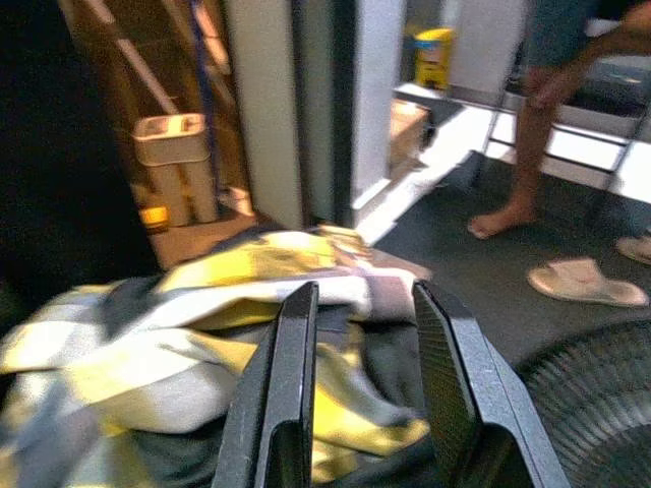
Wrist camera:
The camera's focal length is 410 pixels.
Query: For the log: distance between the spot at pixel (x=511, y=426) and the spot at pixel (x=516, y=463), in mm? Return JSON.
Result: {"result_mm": 5}
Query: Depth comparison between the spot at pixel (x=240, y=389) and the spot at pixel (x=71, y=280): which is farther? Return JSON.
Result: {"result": "spot at pixel (x=71, y=280)"}
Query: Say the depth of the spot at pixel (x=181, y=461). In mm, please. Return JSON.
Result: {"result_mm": 241}
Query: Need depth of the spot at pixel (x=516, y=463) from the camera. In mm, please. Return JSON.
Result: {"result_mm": 66}
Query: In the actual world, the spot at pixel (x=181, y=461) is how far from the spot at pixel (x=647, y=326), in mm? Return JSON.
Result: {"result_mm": 326}
